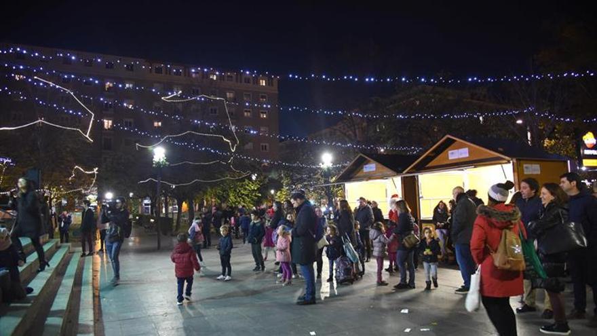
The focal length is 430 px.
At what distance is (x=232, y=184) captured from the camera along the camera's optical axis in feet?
98.7

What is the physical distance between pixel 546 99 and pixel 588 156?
1447cm

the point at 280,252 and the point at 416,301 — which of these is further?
the point at 280,252

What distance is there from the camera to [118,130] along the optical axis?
176 ft

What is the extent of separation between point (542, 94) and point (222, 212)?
719 inches

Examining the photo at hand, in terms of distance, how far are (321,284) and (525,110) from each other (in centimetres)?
1817

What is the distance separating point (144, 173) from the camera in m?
29.2

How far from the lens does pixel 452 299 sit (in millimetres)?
6785

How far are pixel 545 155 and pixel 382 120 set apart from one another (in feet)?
51.8

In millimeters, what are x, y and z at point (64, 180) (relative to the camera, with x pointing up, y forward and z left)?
(-903, 29828, 16412)

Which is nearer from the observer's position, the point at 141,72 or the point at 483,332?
the point at 483,332

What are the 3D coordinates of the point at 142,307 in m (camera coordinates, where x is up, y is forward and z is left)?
(-2.32, 7.07, 2.58)

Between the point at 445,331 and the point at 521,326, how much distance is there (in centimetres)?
94

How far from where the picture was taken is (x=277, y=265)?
36.4ft

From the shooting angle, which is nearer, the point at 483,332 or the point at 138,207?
the point at 483,332

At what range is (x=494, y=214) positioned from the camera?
375 centimetres

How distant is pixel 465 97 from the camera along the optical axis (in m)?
27.0

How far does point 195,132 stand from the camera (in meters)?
29.0

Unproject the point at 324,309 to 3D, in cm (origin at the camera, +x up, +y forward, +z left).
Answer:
(-214, 647, -40)

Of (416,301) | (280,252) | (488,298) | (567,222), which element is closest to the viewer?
(488,298)

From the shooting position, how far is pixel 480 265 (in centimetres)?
385

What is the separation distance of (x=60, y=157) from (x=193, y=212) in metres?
9.65

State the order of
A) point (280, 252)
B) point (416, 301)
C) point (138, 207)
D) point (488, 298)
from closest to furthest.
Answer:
point (488, 298) < point (416, 301) < point (280, 252) < point (138, 207)
